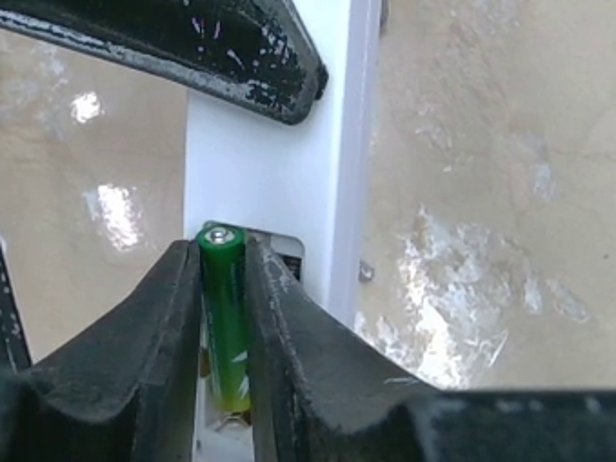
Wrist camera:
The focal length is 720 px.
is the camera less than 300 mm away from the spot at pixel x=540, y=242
nope
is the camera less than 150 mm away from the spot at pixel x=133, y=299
yep
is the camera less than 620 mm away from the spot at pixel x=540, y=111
yep
